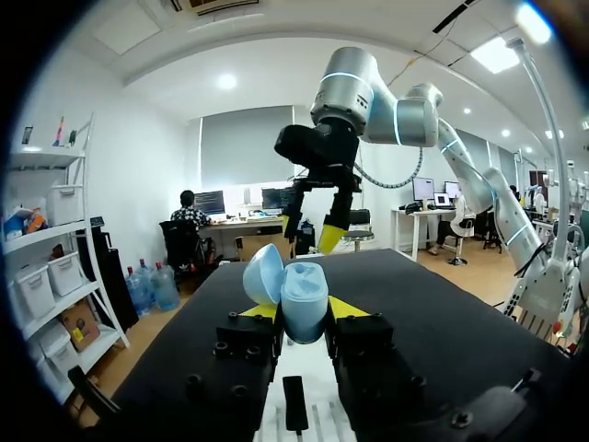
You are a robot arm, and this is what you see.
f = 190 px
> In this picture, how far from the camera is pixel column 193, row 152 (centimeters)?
~267.2 centimeters
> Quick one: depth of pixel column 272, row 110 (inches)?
~105.8 inches
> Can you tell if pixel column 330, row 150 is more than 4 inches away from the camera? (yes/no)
yes
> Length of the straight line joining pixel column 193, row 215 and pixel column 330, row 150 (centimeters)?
~214.5 centimeters
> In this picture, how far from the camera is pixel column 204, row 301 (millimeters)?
~405 millimeters
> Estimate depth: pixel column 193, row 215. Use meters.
~1.958 meters
